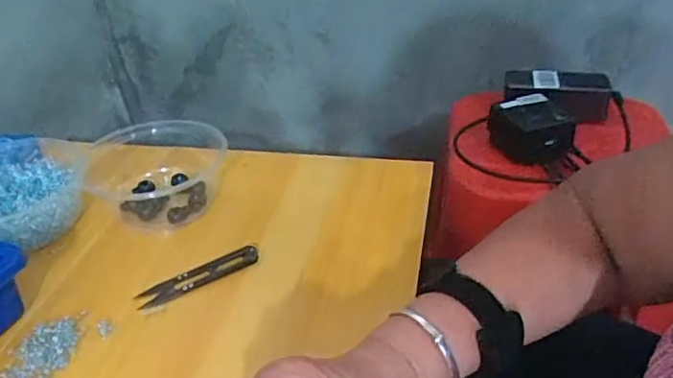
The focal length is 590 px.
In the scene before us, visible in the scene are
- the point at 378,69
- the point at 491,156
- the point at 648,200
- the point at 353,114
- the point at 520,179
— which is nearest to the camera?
the point at 648,200

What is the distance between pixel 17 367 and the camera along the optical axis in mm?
414

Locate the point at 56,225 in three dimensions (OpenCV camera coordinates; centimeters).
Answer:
(-25.3, 3.3, 53.0)

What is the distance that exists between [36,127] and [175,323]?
56.9 cm

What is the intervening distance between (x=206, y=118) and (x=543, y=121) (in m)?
0.632

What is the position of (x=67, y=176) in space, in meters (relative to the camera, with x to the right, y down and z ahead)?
(-0.264, -0.013, 0.578)

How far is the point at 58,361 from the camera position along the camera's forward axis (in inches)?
16.54

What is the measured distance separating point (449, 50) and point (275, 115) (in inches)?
12.97

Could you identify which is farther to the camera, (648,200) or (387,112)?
(387,112)

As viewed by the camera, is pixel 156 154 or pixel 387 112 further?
pixel 387 112

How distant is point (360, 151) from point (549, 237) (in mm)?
744

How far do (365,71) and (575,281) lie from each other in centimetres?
61.5

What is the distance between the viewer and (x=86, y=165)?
1.939 ft

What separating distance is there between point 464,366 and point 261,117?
785 millimetres

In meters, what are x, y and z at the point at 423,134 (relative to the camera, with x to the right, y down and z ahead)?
(0.160, -0.100, 1.082)

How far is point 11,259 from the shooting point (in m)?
0.429

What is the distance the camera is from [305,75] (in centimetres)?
94.3

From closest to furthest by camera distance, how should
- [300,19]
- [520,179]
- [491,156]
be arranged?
1. [520,179]
2. [491,156]
3. [300,19]

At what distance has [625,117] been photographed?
750 millimetres

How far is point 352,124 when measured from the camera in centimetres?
104.2

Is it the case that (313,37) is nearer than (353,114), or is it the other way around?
(313,37)

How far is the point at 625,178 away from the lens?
384 millimetres

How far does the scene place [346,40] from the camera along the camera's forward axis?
0.851 metres
